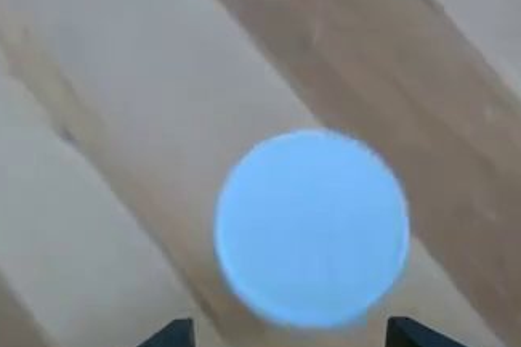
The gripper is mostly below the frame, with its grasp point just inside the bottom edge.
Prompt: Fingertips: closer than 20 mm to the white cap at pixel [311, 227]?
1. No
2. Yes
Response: 1.

